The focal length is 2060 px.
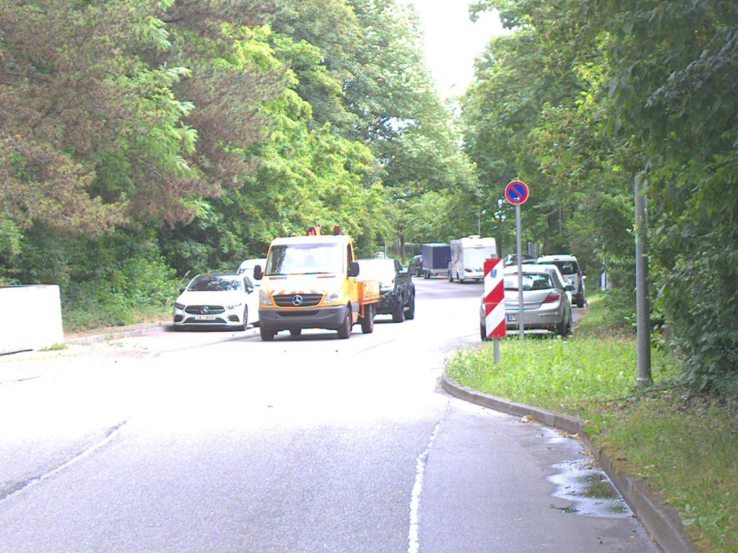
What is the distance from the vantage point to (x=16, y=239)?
42.9 m

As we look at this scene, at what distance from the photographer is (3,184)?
35892mm

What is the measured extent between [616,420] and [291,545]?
282 inches

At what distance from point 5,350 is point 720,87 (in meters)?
21.2

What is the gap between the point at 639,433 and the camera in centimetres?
1646

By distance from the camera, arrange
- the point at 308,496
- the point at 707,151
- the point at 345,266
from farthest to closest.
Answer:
the point at 345,266, the point at 707,151, the point at 308,496

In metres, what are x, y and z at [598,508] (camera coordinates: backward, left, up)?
(-13.09, -1.46, -1.46)

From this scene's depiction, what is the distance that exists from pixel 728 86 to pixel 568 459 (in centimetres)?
506

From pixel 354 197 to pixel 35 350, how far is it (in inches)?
1526

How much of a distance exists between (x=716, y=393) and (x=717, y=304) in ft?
2.81

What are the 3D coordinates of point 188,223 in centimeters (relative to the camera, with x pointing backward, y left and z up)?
(-5438, 478, 141)

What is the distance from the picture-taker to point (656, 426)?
1650cm

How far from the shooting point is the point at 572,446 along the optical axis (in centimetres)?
1728

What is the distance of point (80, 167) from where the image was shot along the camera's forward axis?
36830 mm

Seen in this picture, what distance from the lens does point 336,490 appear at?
14032mm

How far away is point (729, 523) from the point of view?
35.1 feet

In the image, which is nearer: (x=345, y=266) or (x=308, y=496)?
(x=308, y=496)

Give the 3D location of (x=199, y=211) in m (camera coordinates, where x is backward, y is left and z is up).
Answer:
(-55.07, 4.52, 1.72)

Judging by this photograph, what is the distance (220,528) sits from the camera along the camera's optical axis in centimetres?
1207

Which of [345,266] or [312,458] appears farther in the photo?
[345,266]

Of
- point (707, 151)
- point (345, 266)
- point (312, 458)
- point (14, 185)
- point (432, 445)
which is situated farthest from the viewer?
point (345, 266)

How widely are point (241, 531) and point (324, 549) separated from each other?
867 mm

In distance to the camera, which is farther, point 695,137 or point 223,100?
point 223,100
